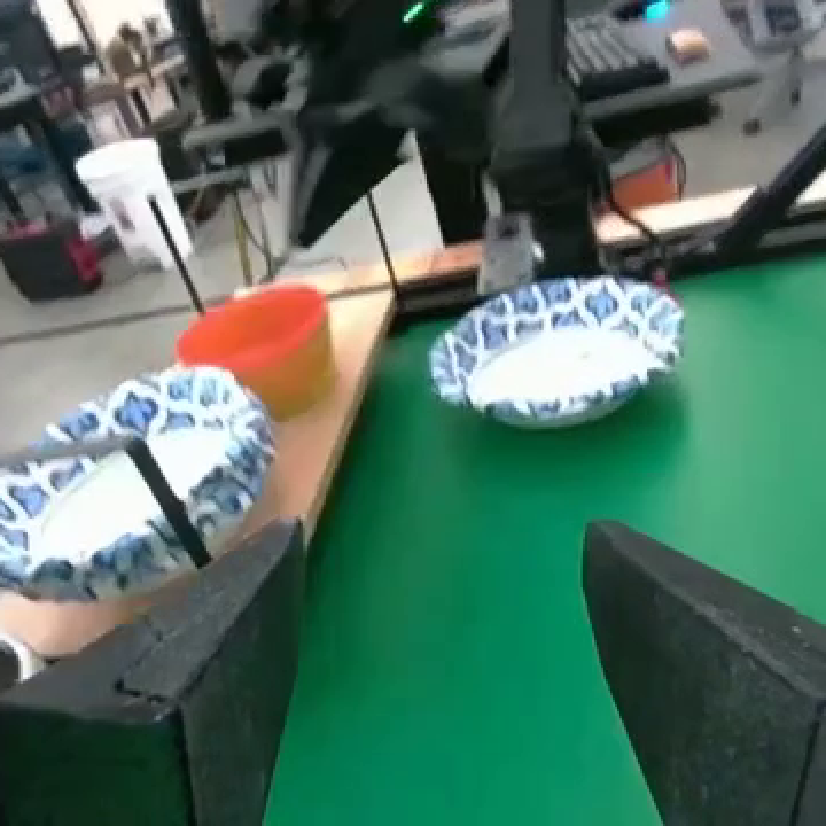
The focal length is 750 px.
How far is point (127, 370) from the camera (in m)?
3.02
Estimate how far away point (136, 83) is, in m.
4.69
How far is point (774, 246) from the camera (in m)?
0.62
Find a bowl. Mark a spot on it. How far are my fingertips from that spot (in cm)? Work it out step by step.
Where the fingertips would meet: at (447, 550), depth ≈ 11.0 cm
Bowl: at (563, 345), depth ≈ 59.8 cm
Ahead = object depth - fingertip depth = 59.8 - 11.0 = 48.8 cm
Right of the fingertips ≈ 13.9 cm
Down from the fingertips ≈ -7.9 cm
Distance = sqrt(ahead^2 + right^2 + down^2) = sqrt(48.8^2 + 13.9^2 + (-7.9)^2) = 51.4 cm
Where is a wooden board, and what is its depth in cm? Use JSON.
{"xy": [58, 627], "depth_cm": 41.7}
